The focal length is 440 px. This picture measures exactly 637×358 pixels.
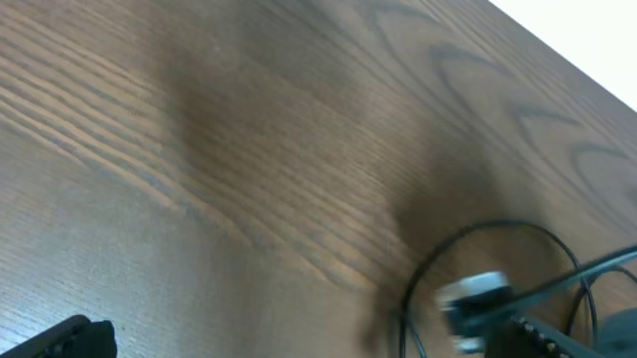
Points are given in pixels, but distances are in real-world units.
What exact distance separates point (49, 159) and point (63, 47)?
85 millimetres

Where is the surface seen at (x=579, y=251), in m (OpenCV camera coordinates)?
(0.287, 0.080, 0.487)

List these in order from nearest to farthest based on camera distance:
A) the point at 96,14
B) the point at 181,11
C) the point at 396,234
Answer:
the point at 96,14, the point at 181,11, the point at 396,234

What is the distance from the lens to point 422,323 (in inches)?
15.71

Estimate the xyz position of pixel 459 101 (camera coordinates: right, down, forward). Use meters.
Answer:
(0.144, -0.079, 0.453)

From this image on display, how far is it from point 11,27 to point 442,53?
0.377 metres

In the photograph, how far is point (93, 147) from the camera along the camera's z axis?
1.039 ft

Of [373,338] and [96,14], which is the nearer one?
[96,14]

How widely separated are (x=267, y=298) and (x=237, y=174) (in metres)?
0.103

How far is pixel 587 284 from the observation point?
0.483 m

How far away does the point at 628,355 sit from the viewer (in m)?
0.174

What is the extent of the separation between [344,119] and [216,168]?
0.125 m

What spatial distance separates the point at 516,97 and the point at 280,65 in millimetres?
267

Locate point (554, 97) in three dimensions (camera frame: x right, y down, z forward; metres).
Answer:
(0.267, -0.092, 0.505)

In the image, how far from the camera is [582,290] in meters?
0.480

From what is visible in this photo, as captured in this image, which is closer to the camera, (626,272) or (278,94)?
(278,94)

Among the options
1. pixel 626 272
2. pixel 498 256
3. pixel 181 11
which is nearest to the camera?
pixel 181 11

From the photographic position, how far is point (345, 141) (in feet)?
1.300

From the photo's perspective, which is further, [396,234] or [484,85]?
[484,85]

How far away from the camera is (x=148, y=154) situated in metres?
0.331

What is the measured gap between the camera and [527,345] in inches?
3.55

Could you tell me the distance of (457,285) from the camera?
259 millimetres

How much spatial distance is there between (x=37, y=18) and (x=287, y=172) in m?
0.221
